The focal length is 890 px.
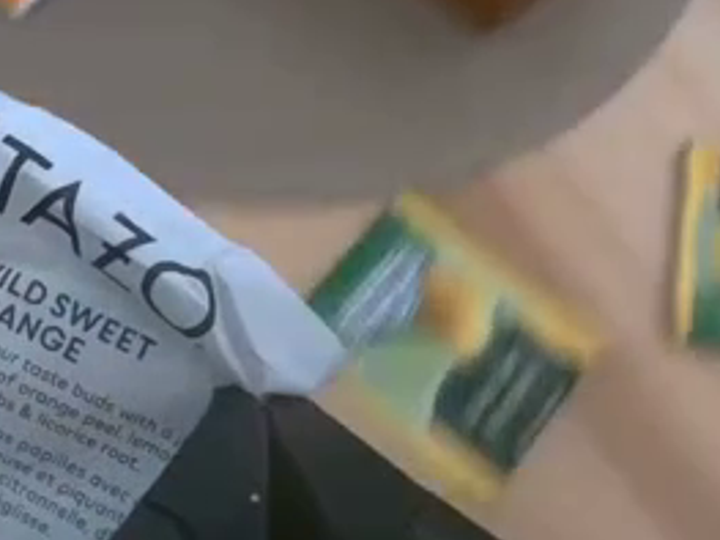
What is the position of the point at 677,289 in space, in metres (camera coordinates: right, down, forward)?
(0.094, 0.006, 0.296)

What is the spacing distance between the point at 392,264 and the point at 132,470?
17.7cm

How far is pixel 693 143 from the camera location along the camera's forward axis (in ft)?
1.05

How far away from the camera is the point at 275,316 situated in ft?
0.36

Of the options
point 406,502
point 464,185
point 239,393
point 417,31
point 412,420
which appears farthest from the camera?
point 417,31

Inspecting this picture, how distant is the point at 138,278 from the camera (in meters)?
0.11

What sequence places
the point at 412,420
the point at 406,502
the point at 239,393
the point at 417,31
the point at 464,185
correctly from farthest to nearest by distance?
the point at 417,31
the point at 464,185
the point at 412,420
the point at 239,393
the point at 406,502

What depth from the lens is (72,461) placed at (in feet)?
0.35

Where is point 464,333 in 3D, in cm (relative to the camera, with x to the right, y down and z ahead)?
(2.9, 1.9, 27.4)

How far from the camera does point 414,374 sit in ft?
0.87

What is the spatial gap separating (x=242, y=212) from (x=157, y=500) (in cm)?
20.9

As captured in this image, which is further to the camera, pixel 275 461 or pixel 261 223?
pixel 261 223

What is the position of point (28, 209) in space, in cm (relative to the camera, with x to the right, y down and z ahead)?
(-4.2, -0.8, 10.8)

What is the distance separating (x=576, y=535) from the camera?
259 millimetres

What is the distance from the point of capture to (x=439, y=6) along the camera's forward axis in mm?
326

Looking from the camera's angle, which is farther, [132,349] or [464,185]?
[464,185]

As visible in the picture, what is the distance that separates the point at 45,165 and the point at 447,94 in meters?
0.22

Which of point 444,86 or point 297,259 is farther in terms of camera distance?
point 444,86

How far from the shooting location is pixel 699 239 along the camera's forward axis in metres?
0.30

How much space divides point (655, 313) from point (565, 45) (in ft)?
0.33

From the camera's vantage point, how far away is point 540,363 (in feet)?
0.91

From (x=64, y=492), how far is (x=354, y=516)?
0.05 metres

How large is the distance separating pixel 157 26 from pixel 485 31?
0.376ft
